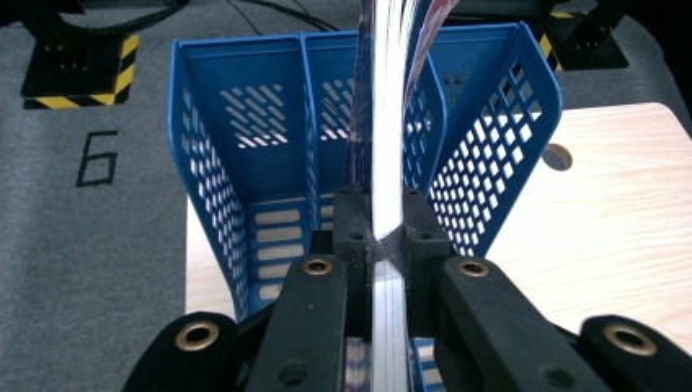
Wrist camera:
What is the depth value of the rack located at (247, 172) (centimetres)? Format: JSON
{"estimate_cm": 39.7}
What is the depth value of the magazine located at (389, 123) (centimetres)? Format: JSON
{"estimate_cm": 9.3}
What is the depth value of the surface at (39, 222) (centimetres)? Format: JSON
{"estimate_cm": 109.1}
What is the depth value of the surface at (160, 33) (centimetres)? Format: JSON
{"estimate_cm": 146.5}
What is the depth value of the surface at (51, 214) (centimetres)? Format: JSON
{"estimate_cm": 110.4}
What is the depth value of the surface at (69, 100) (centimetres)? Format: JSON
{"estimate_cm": 127.3}
